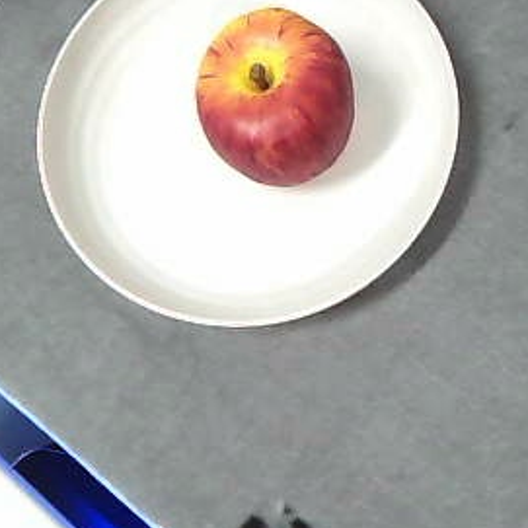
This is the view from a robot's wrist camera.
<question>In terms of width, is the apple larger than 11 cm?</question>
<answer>no</answer>
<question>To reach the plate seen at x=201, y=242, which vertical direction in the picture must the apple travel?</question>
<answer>down</answer>
